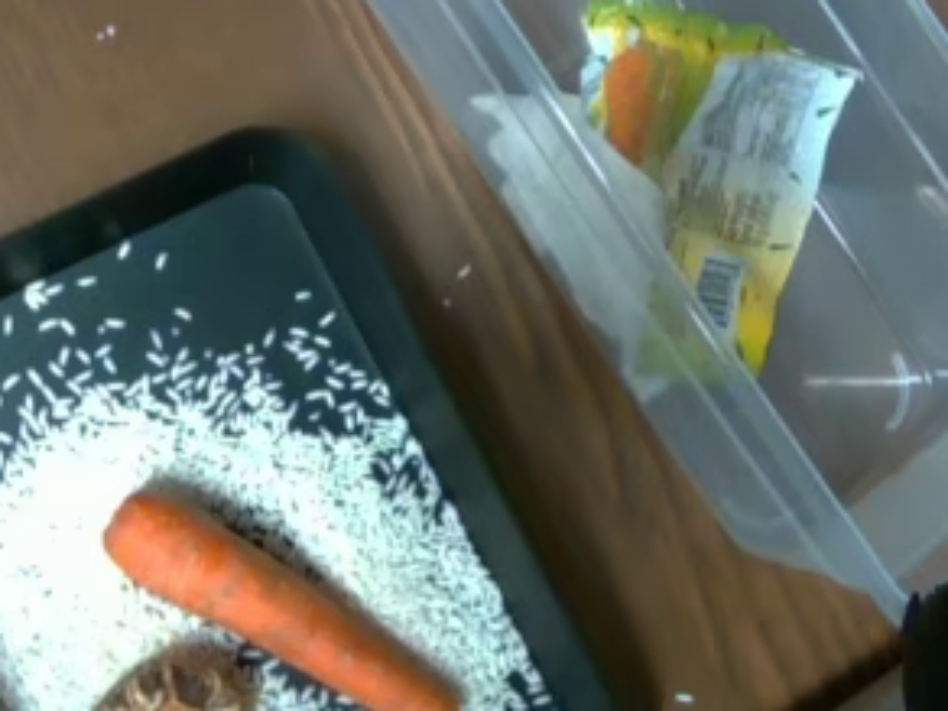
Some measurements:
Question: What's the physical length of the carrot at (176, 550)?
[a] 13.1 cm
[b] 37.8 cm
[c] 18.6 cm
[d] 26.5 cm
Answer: [a]

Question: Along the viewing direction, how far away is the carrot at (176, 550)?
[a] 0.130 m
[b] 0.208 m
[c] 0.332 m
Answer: [c]

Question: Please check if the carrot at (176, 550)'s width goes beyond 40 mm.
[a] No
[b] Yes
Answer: [a]

